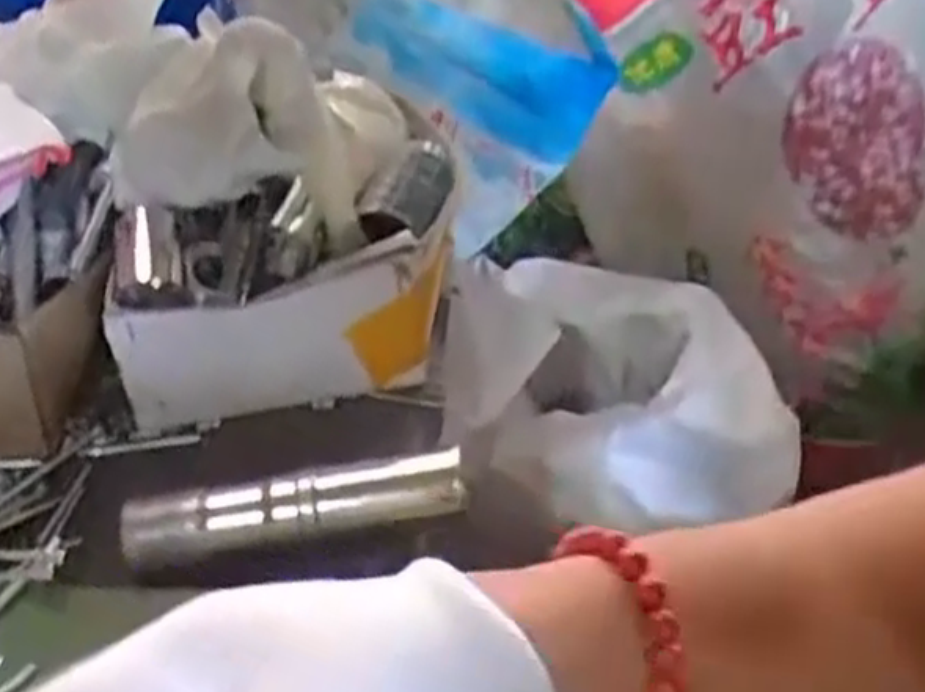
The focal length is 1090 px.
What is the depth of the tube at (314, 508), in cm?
38.7
